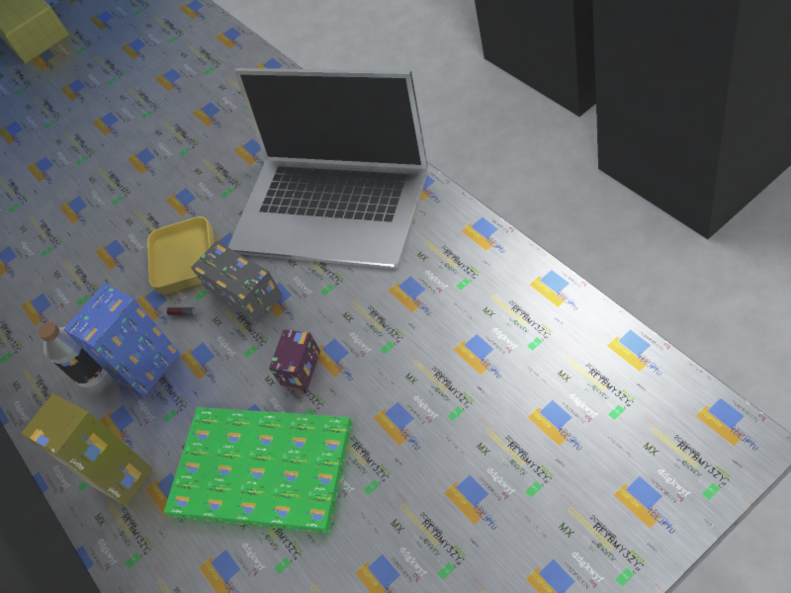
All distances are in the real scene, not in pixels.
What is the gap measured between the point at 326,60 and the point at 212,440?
6.480 ft

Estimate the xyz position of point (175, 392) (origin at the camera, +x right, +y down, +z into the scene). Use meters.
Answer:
(-0.368, 0.161, 1.447)

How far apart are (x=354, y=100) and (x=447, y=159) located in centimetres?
115.8

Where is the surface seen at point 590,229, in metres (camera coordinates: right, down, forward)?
(0.540, -0.185, 2.392)

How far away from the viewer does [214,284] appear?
1476mm

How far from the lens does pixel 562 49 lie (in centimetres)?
246.4

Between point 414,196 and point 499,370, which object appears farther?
point 414,196

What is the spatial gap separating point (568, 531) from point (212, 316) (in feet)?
2.33

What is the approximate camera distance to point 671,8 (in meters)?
1.83

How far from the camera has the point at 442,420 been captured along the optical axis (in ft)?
4.31

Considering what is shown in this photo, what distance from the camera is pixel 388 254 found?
1.50 m

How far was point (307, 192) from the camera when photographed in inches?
63.63

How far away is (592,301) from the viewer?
137.1 cm

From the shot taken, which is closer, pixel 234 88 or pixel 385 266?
pixel 385 266

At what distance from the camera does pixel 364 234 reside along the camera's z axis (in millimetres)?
1532

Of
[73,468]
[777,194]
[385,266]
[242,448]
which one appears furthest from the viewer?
[777,194]

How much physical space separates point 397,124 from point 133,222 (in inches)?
22.17
